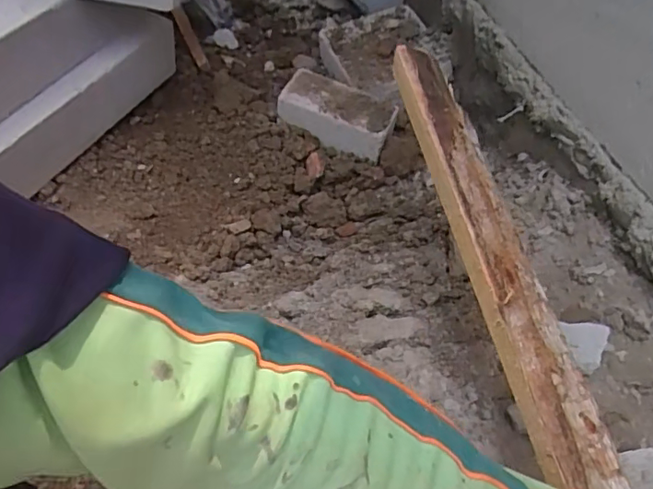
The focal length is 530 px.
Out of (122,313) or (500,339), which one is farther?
(500,339)

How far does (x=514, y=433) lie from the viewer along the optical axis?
0.551 metres

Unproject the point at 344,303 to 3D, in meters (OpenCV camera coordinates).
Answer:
(0.022, 0.070, 0.635)

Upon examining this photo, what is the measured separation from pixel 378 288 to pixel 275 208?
0.248 meters

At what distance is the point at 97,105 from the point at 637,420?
96.4cm

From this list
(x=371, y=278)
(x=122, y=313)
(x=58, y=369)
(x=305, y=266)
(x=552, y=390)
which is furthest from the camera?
(x=305, y=266)

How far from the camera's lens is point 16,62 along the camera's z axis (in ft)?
2.193

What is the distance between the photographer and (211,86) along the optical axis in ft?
3.233

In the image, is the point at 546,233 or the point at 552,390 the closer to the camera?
the point at 552,390

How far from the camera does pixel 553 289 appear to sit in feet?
2.199

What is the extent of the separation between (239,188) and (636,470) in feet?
2.158

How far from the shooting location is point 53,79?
676 millimetres

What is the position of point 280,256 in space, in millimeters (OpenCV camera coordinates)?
(-68, 18, 787)

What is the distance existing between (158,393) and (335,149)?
0.760 meters

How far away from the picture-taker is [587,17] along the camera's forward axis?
70.7cm

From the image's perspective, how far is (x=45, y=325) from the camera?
0.180m

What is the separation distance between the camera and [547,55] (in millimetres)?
798

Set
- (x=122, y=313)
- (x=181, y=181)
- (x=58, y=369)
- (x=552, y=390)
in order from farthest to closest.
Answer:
(x=181, y=181) → (x=552, y=390) → (x=122, y=313) → (x=58, y=369)

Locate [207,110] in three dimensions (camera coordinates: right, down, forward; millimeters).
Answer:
(-210, -237, 942)

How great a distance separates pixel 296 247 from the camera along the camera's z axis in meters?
0.825

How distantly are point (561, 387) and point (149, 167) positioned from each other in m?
0.655

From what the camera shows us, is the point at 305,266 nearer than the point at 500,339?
No

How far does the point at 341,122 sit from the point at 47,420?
30.52 inches
